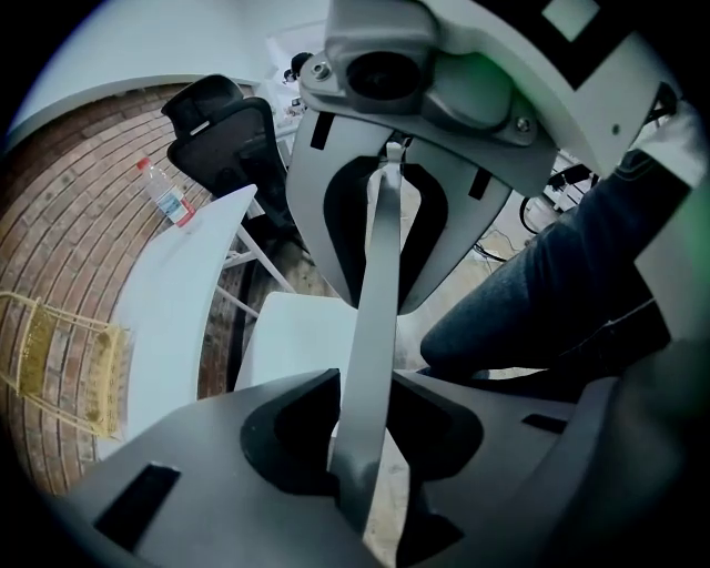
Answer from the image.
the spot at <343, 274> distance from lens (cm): 10
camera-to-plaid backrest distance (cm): No plaid backrest in view
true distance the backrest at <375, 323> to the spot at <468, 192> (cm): 7
